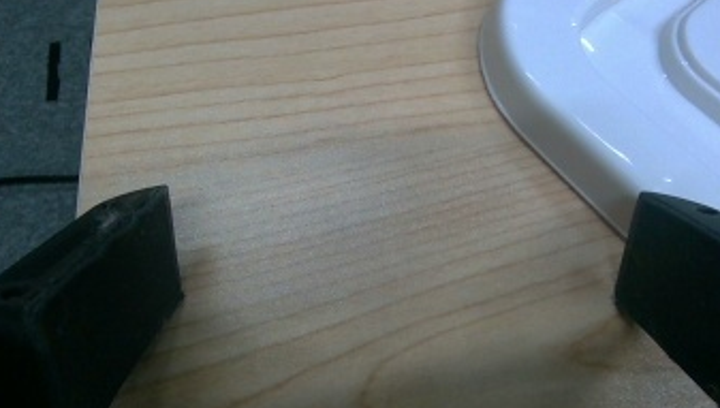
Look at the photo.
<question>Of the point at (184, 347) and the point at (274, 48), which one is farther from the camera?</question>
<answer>point at (274, 48)</answer>
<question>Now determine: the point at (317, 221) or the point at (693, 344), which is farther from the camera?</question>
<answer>point at (317, 221)</answer>
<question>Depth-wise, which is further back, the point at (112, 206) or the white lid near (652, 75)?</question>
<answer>white lid near (652, 75)</answer>
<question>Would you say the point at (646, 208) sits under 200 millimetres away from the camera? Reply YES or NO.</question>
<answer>YES</answer>
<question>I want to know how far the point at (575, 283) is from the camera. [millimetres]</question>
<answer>101</answer>
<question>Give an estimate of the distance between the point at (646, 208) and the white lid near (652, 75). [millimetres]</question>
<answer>54</answer>
